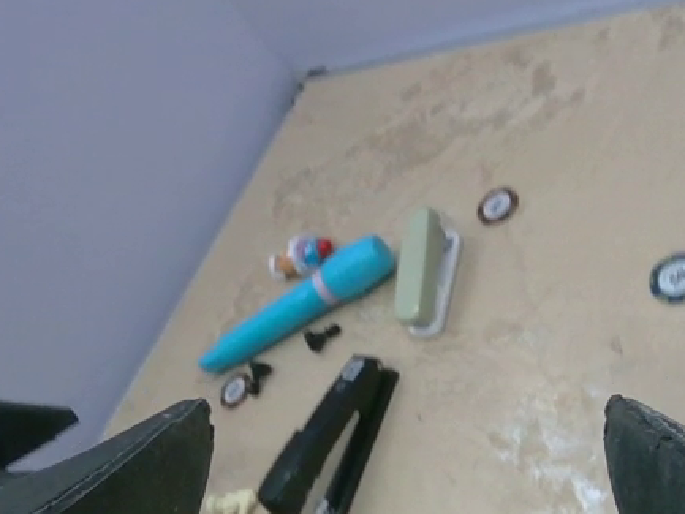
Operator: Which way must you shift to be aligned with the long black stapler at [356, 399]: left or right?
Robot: That's left.
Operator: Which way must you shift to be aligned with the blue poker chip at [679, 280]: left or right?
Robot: That's right.
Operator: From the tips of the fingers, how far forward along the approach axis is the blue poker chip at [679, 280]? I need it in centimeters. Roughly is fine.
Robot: It's 27 centimeters.
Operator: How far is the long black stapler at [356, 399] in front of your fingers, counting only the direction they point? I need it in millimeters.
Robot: 248 millimeters along the approach axis.
